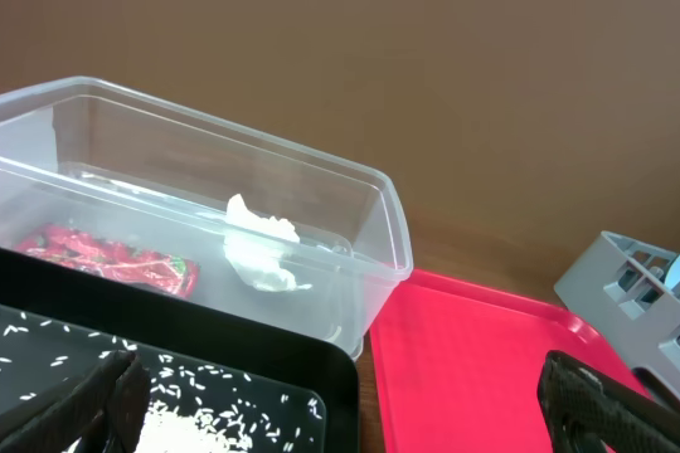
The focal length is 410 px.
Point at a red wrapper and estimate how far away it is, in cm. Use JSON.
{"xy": [64, 246], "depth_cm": 29.7}
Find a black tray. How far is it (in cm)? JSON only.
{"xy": [39, 291], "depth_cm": 26.7}
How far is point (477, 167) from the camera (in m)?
0.619
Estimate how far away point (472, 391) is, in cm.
34.9
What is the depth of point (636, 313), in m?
0.460
